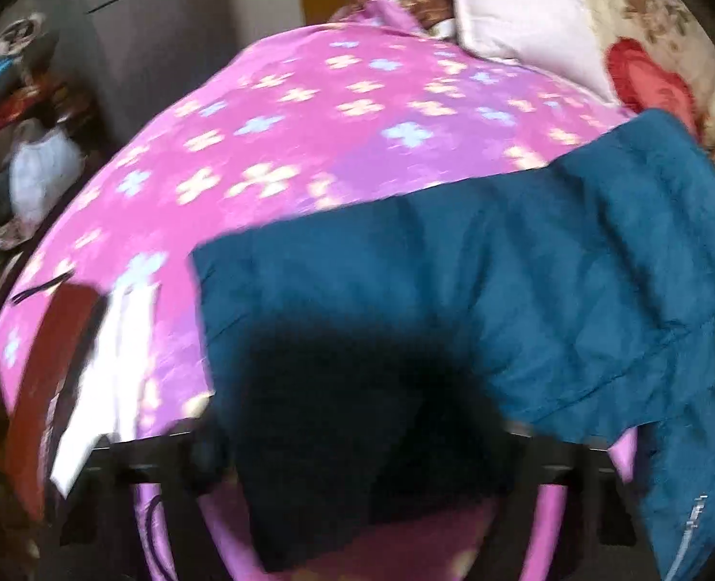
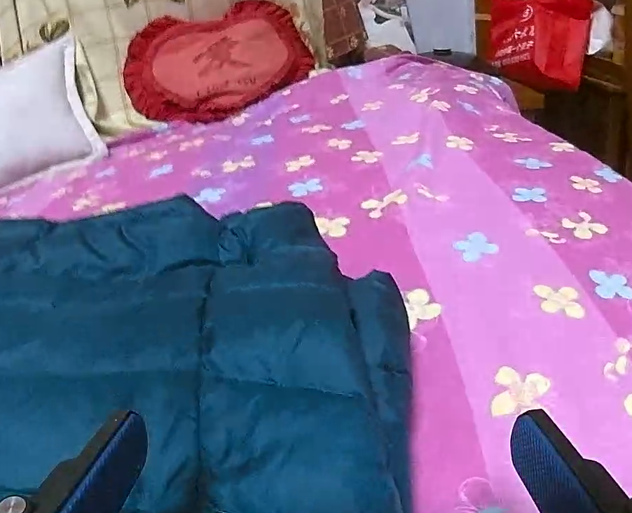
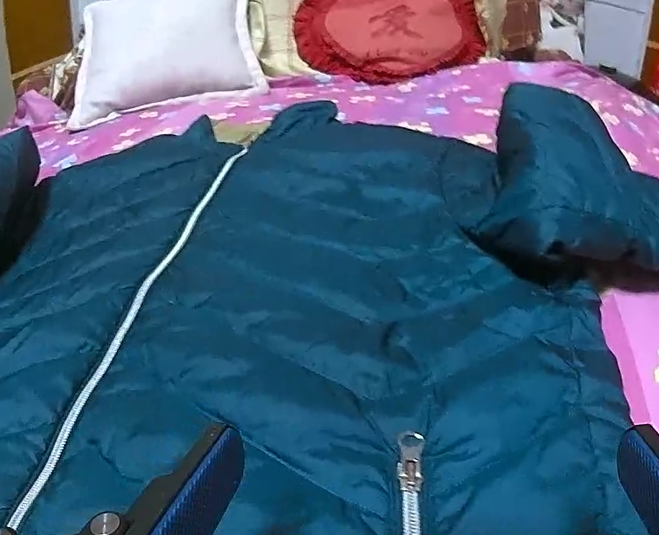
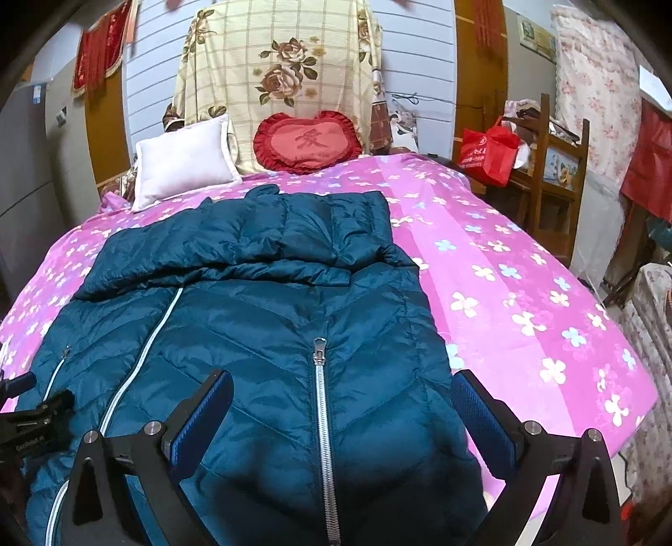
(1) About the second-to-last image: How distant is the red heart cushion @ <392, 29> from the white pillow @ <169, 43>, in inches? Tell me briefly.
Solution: They're about 19.8 inches apart.
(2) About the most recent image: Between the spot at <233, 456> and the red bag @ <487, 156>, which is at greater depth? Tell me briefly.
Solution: I'd go with the red bag @ <487, 156>.
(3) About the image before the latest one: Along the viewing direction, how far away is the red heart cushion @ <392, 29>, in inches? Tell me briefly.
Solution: Roughly 36.6 inches from the viewpoint.
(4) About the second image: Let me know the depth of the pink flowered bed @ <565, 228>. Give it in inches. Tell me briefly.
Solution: Around 13.4 inches.
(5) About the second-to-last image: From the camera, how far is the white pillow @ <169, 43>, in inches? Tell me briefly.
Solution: About 31.9 inches.
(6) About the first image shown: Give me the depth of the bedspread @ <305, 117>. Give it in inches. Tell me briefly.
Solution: 8.8 inches from the camera.
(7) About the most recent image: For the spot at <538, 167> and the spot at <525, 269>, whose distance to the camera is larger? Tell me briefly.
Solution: Probably the spot at <538, 167>.
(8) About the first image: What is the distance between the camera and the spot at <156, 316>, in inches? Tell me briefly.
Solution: Somewhere near 5.0 inches.
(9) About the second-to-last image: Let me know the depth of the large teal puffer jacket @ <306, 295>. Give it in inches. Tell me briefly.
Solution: The depth is 10.5 inches.
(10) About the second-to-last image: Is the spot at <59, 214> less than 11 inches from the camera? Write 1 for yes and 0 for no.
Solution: 0
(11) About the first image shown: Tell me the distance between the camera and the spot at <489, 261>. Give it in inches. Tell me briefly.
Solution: It's roughly 5.0 inches from the lens.
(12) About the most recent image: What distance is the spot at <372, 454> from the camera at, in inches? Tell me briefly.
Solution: The depth is 5.5 inches.
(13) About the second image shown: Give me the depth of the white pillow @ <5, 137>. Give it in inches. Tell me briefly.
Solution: Depth: 27.9 inches.
